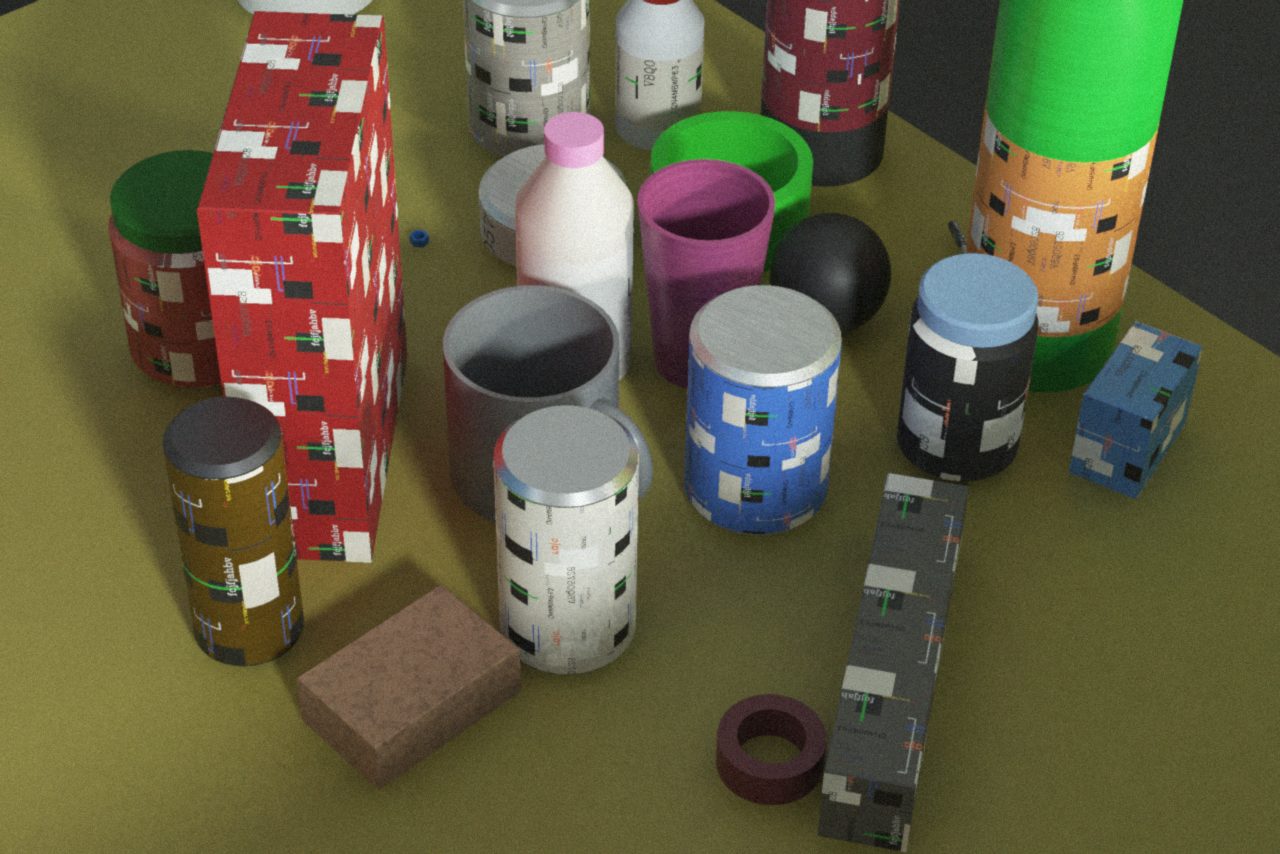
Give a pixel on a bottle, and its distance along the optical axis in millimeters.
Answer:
(578, 223), 1232 millimeters

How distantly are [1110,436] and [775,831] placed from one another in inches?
11.37

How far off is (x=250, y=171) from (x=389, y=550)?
0.751 feet

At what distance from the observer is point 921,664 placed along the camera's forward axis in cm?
110.7

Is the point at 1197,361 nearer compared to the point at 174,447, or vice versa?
the point at 174,447

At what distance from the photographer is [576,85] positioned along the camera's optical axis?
1.432m

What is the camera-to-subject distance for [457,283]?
1373mm

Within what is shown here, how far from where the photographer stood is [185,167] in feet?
4.168

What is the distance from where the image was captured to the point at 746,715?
1.121m

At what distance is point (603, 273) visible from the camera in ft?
4.114

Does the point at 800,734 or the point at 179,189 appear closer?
the point at 800,734

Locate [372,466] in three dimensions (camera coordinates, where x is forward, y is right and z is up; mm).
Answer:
(1202, -133, -20)

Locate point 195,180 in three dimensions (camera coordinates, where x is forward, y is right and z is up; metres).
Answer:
(1.262, -0.231, 0.128)

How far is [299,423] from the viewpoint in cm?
115.0

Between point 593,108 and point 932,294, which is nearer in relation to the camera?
point 932,294

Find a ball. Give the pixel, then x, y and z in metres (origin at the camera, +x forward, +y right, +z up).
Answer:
(834, 266), at (1.299, 0.104, 0.086)

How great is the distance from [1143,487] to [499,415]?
0.341 m

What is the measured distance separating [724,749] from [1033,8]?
0.384 m

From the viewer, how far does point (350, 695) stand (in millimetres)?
1110
